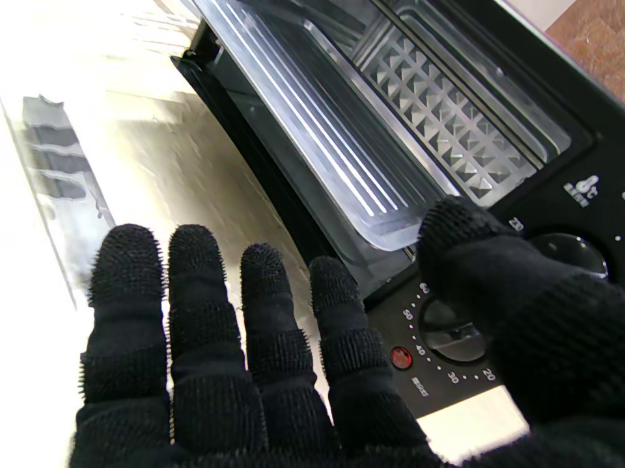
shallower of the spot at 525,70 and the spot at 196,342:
spot at 196,342
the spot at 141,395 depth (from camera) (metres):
0.08
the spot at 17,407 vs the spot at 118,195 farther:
spot at 118,195
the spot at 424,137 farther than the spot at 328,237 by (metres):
0.11
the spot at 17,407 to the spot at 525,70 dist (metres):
0.24
